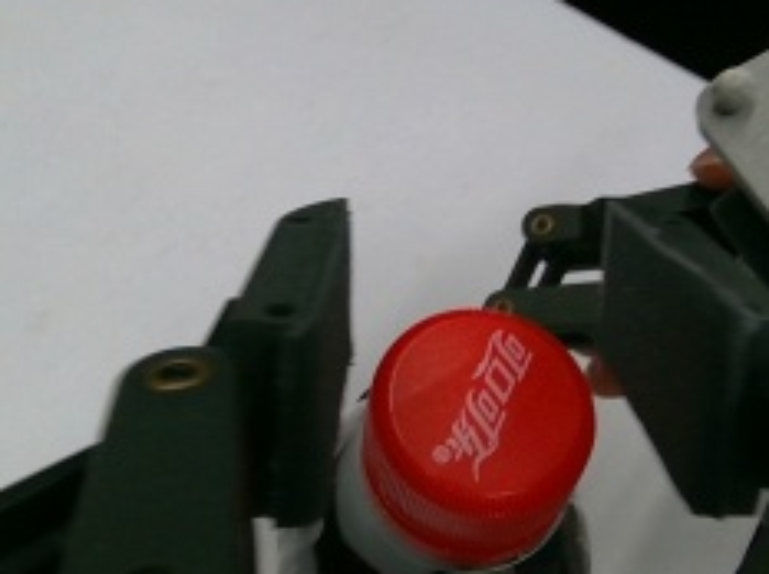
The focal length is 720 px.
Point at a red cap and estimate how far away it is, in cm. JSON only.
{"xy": [480, 417], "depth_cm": 10.1}
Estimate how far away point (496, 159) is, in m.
0.40
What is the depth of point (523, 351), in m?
0.11
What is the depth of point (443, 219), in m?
0.37
